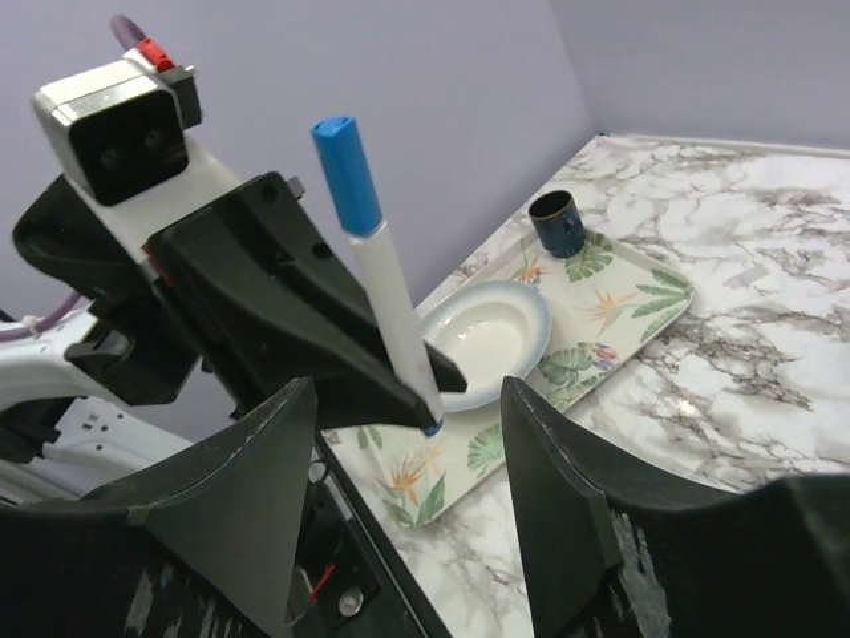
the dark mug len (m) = 0.094
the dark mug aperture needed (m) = 0.063
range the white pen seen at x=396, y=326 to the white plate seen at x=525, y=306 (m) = 0.528
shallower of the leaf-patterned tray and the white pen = white pen
